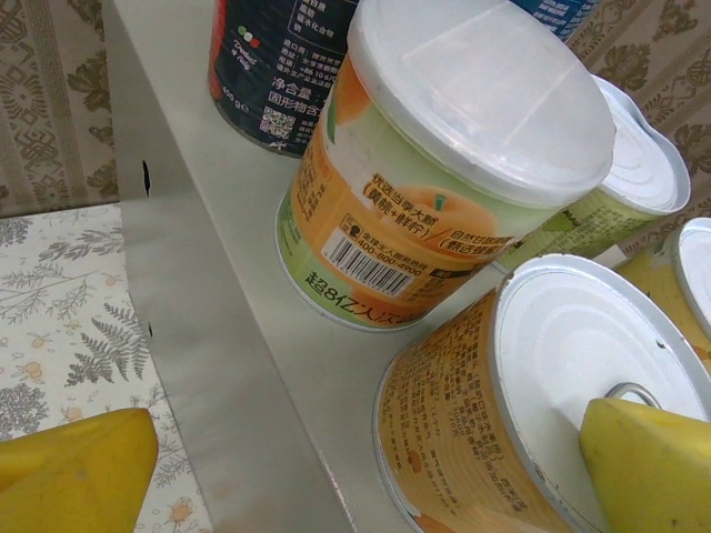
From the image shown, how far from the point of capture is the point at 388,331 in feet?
0.514

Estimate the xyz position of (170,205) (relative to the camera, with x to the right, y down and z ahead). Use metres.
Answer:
(-0.087, -0.028, 0.198)

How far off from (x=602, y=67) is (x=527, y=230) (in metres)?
0.623

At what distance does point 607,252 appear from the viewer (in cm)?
23.8

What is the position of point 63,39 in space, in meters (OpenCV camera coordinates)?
(-0.245, -0.189, 0.355)

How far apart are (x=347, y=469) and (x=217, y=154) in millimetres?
123

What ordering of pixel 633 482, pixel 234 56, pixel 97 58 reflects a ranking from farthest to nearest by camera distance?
pixel 97 58
pixel 234 56
pixel 633 482

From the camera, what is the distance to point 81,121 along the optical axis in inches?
16.76

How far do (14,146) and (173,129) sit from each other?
14.44 inches

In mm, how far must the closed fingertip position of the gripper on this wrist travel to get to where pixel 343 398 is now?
48

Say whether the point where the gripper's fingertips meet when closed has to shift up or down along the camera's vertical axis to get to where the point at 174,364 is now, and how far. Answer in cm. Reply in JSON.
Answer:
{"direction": "down", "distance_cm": 3.8}

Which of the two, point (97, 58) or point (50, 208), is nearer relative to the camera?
point (97, 58)

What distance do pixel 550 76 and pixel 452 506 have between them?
0.378 ft

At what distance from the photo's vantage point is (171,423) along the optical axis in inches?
16.76

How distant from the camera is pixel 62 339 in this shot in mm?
426

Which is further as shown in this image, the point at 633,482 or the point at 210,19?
the point at 210,19

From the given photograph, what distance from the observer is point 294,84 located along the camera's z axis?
0.152m

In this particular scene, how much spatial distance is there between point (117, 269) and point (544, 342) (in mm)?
493

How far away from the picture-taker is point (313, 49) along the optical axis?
140mm

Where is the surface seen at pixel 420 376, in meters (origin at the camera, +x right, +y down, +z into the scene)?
(0.018, 0.032, 0.124)

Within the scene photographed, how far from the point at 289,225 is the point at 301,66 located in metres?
0.055

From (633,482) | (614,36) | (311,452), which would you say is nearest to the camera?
(633,482)

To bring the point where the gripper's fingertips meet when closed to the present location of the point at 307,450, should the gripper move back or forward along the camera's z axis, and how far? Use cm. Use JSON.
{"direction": "forward", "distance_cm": 4.0}

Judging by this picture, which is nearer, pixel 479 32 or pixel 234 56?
pixel 479 32

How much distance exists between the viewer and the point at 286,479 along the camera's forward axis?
16.0 centimetres

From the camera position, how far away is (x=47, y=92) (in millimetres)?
386

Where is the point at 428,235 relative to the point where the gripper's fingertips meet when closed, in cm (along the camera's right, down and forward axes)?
(1.5, -4.2, 1.4)
